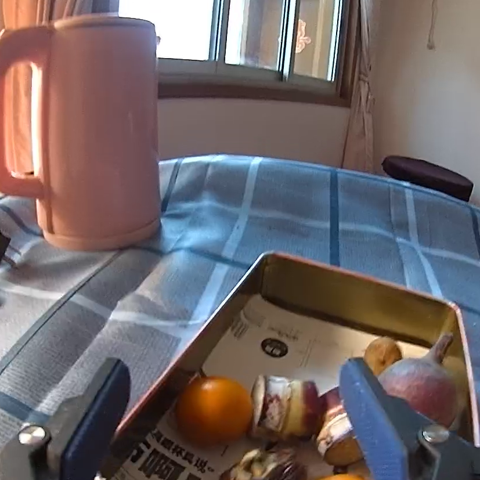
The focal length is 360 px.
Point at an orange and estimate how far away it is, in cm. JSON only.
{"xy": [213, 410], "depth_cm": 14.7}
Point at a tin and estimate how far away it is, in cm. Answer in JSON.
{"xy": [359, 280], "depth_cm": 23.6}
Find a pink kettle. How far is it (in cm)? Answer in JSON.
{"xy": [95, 129], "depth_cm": 28.7}
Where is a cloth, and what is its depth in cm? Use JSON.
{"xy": [301, 204], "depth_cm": 40.5}
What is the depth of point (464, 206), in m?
0.407
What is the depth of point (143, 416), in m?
0.138
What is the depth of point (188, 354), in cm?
16.8
